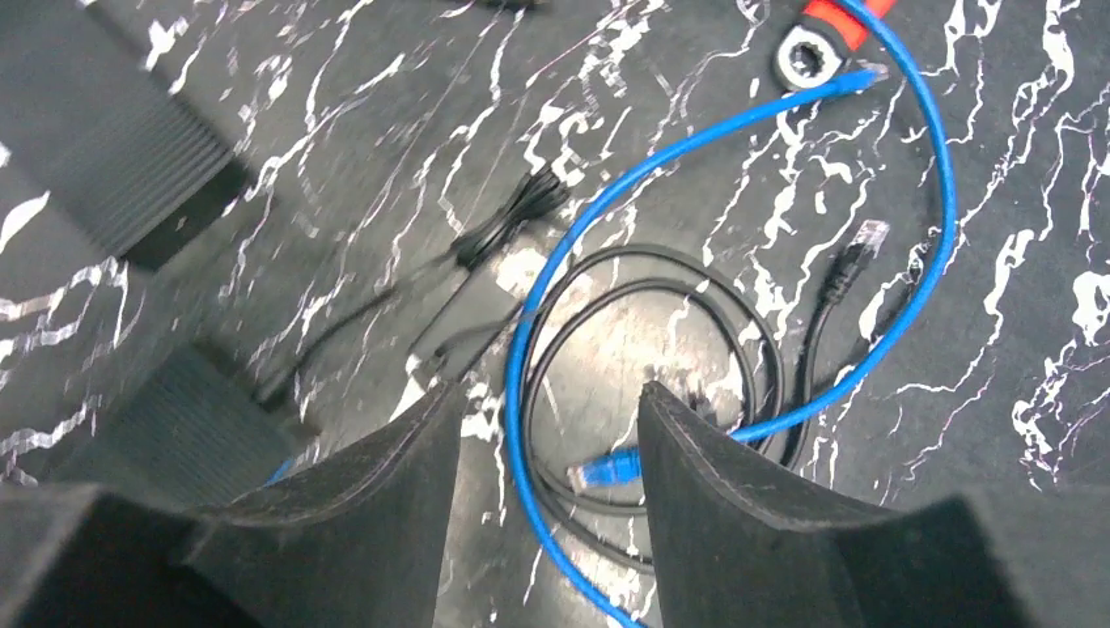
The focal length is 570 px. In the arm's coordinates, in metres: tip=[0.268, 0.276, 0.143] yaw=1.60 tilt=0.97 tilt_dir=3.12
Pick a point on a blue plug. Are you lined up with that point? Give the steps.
Blue plug: at (610, 467)
Going straight down, the gripper lands at: (530, 383)
Offset right in the picture: about 0.037 m
Offset up in the picture: about -0.039 m
Picture right, in the arm's axes = (cos(yaw), sin(yaw)) = (cos(1.60), sin(1.60)) = (-0.029, 1.000)
Picture up, in the arm's axes = (-sin(yaw), cos(yaw)) = (-1.000, -0.029)
Move = offset right * picture right + offset up * picture up = 0.037 * (-0.029, 1.000) + (-0.039) * (-1.000, -0.029) = (0.038, 0.038) m
Goal = tip + move = (0.268, 0.276) + (0.038, 0.038) = (0.306, 0.314) m
Distance to move = sqrt(0.038^2 + 0.038^2) = 0.054 m
Lined up (within 0.02 m)? 0.054 >= 0.02, so no
